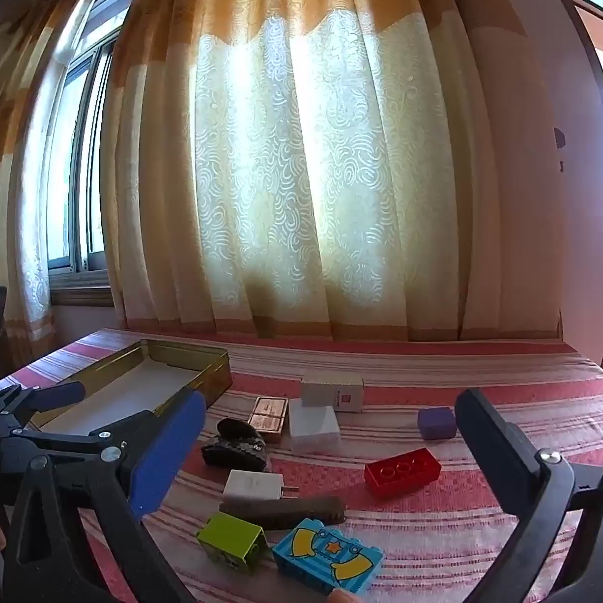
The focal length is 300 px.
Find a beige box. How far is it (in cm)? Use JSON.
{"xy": [341, 390], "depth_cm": 36.0}
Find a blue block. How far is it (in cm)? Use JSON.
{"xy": [316, 555], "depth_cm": 14.3}
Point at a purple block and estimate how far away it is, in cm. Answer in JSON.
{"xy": [437, 422], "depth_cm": 30.1}
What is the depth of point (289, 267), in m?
0.57
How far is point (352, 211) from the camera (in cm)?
53.4
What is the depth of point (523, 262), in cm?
50.6
